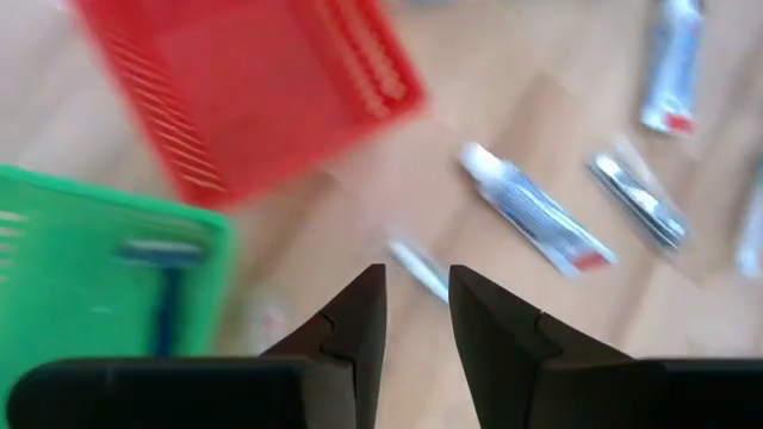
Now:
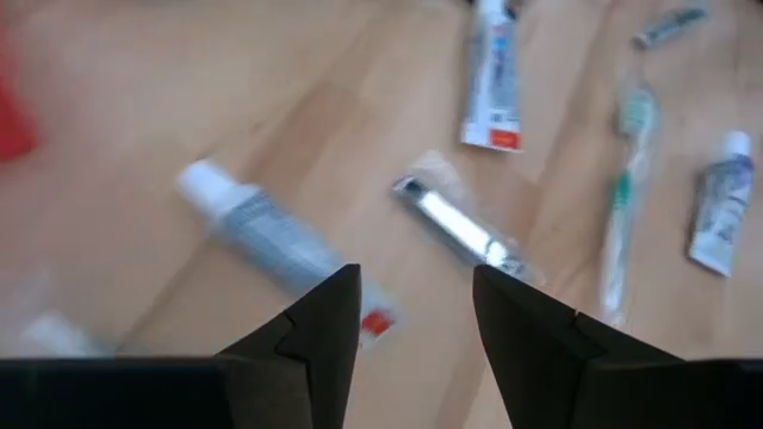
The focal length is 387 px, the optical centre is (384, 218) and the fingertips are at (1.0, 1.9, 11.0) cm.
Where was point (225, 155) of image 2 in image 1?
[480, 136]
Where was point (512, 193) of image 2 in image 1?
[676, 167]
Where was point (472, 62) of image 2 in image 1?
[654, 52]
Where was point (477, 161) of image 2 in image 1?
[651, 139]
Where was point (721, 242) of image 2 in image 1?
out of view
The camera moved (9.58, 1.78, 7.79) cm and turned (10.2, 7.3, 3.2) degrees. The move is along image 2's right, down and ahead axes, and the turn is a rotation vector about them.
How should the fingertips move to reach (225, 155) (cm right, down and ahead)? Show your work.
Match in image 1: (480, 136)
Lens distortion: small
Corrected for the turn = (480, 136) rotated by (-10.2, -7.3, -3.2) degrees = (425, 204)
Parallax in x = 425 - 225 = 200 px
Pixels from centre = 425 - 384 = 41 px
Depth = (focal length * move right - pixels from centre * move ahead) / parallax = (387 * 9.58 - 41 * 7.79) / 200 = (3707.46 - 319.39) / 200 = 3388.07 / 200 = 16.9 cm
Right of the camera = (x - centre x) * depth / focal length = (225 - 384) * 16.9 / 387 = -6.9 cm
Down from the camera = (y - centre y) * depth / focal length = (155 - 218) * 16.9 / 387 = -2.8 cm
From the fingertips = (right, down, depth) - fingertips = (-6.9, -2.8, 16.9) - (1.0, 1.9, 11.0) = (-7.9, -4.7, 5.9) cm
Between the fingers? no
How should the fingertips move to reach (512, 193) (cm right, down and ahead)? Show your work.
Match in image 1: (676, 167)
Lens distortion: small
Corrected for the turn = (676, 167) rotated by (-10.2, -7.3, -3.2) degrees = (602, 224)
Parallax in x = 602 - 512 = 90 px
Pixels from centre = 602 - 384 = 218 px
Depth = (focal length * move right - pixels from centre * move ahead) / parallax = (387 * 9.58 - 218 * 7.79) / 90 = (3707.46 - 1698.22) / 90 = 2009.24 / 90 = 22.3 cm
Right of the camera = (x - centre x) * depth / focal length = (512 - 384) * 22.3 / 387 = 7.4 cm
Down from the camera = (y - centre y) * depth / focal length = (193 - 218) * 22.3 / 387 = -1.4 cm
From the fingertips = (right, down, depth) - fingertips = (7.4, -1.4, 22.3) - (1.0, 1.9, 11.0) = (6.4, -3.3, 11.3) cm
Between the fingers? no
